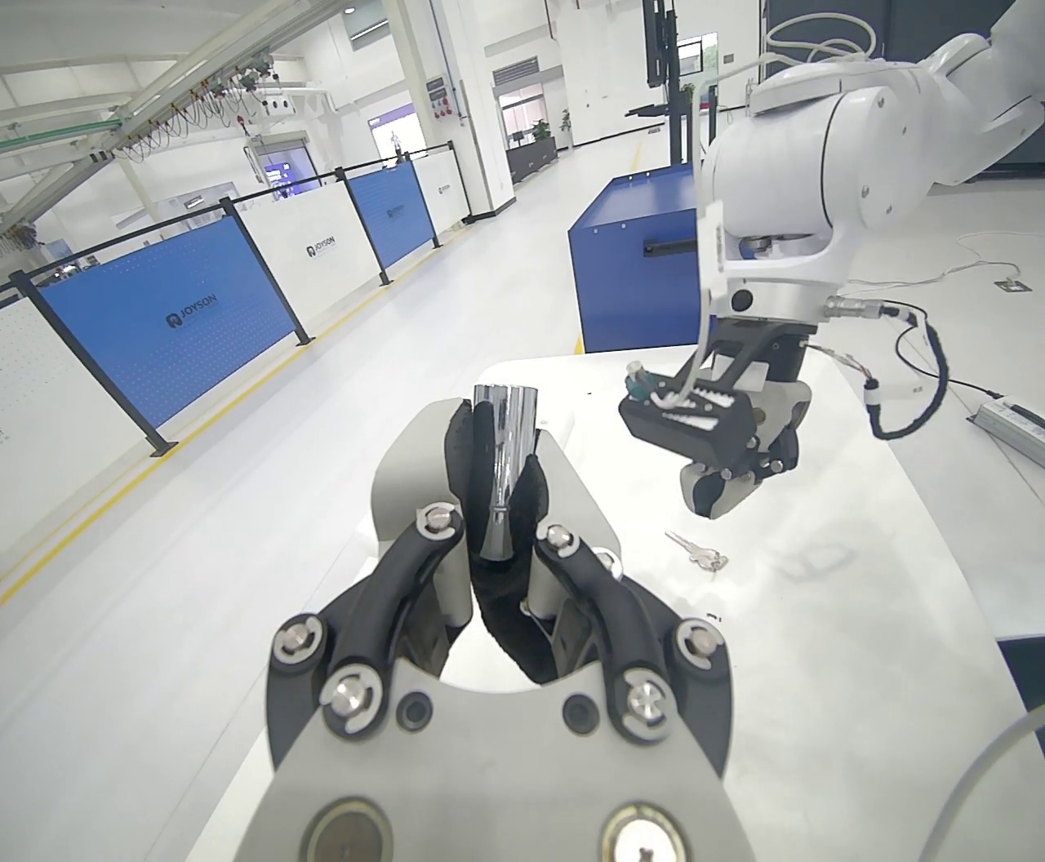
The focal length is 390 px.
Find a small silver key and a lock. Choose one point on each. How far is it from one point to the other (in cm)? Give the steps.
Small silver key: pixel (699, 555), depth ≈ 38.1 cm
Lock: pixel (509, 424), depth ≈ 11.0 cm
Offset across the image ≈ 22.8 cm
Depth offset = 38.1 - 11.0 = 27.1 cm
Straight-line distance = √(offset across the image² + depth offset²) = √(22.8² + 27.1²) = 35.4 cm
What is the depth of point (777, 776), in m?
0.238
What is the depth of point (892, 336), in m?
1.506
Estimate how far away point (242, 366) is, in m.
2.966
